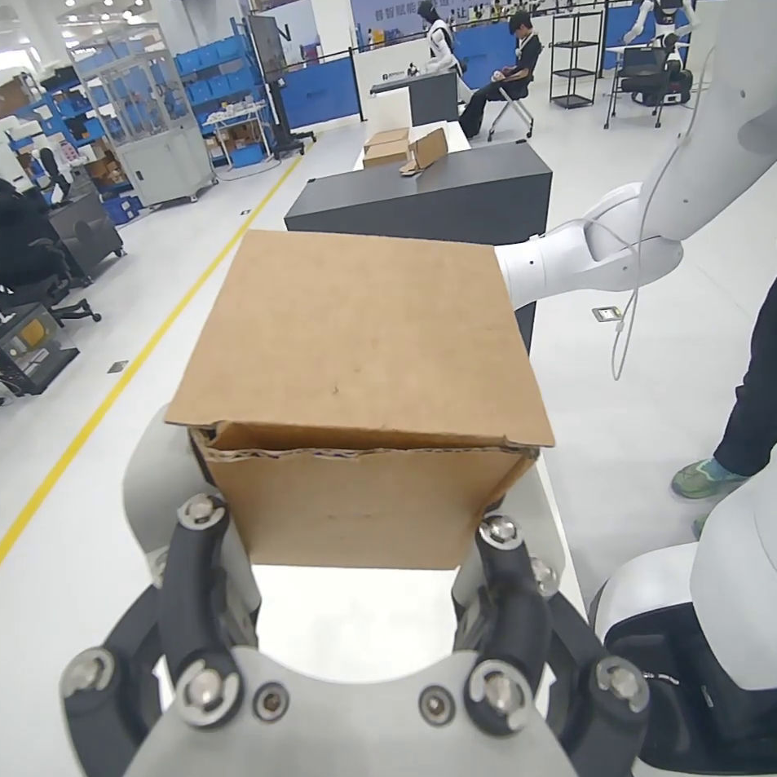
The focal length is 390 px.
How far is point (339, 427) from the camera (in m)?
0.082
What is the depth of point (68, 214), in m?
3.510
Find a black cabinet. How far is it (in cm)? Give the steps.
Location: (431, 193)
Edges: (287, 227), (550, 187)
Size in the image = sqrt((550 - 287)^2 + (227 - 187)^2) = 266 px
True size: about 72.6 cm
Depth = focal length * true size / size in the image = 390 * 72.6 / 266 = 106.4 cm
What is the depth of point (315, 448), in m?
0.087
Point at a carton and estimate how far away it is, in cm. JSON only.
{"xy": [359, 380], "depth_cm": 8.9}
